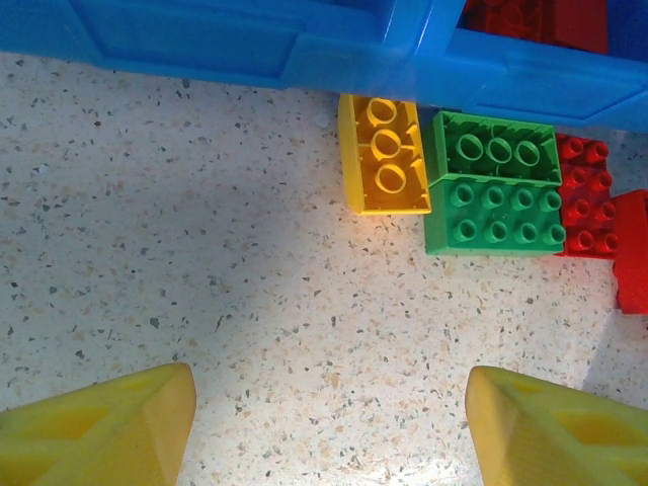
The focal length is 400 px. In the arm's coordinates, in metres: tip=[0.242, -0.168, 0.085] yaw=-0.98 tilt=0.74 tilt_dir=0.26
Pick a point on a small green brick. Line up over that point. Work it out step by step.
Small green brick: pixel (480, 218)
Where the gripper would land: (278, 362)
Error right in the picture ≈ 0.086 m
Error up in the picture ≈ 0.062 m
Picture right, in the arm's axes = (cos(yaw), sin(yaw)) = (cos(-0.98), sin(-0.98)) = (0.557, -0.830)
Picture up, in the arm's axes = (-sin(yaw), cos(yaw)) = (0.830, 0.557)
Move = error right × picture right + error up × picture up = 0.086 × (0.557, -0.830) + 0.062 × (0.830, 0.557) = (0.099, -0.037) m
Goal = tip + move = (0.242, -0.168) + (0.099, -0.037) = (0.341, -0.205) m
Length of the move = √(0.099² + (-0.037)²) = 0.106 m
Lined up before moving (within 0.02 m)? 0.106 ≥ 0.02, so no
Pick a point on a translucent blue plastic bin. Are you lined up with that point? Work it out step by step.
Translucent blue plastic bin: pixel (401, 50)
Where the gripper would land: (278, 362)
Error right in the picture ≈ 0.031 m
Error up in the picture ≈ 0.111 m
Picture right, in the arm's axes = (cos(yaw), sin(yaw)) = (cos(-0.98), sin(-0.98)) = (0.557, -0.830)
Picture up, in the arm's axes = (-sin(yaw), cos(yaw)) = (0.830, 0.557)
Move = error right × picture right + error up × picture up = 0.031 × (0.557, -0.830) + 0.111 × (0.830, 0.557) = (0.109, 0.036) m
Goal = tip + move = (0.242, -0.168) + (0.109, 0.036) = (0.351, -0.132) m
Length of the move = √(0.109² + 0.036²) = 0.115 m
Lined up (within 0.02 m)? 0.115 ≥ 0.02, so no
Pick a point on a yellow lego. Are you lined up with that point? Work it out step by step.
Yellow lego: pixel (381, 147)
Where the gripper would land: (278, 362)
Error right in the picture ≈ 0.037 m
Error up in the picture ≈ 0.089 m
Picture right, in the arm's axes = (cos(yaw), sin(yaw)) = (cos(-0.98), sin(-0.98)) = (0.557, -0.830)
Picture up, in the arm's axes = (-sin(yaw), cos(yaw)) = (0.830, 0.557)
Move = error right × picture right + error up × picture up = 0.037 × (0.557, -0.830) + 0.089 × (0.830, 0.557) = (0.094, 0.019) m
Goal = tip + move = (0.242, -0.168) + (0.094, 0.019) = (0.336, -0.149) m
Length of the move = √(0.094² + 0.019²) = 0.096 m
Lined up (within 0.02 m)? 0.096 ≥ 0.02, so no
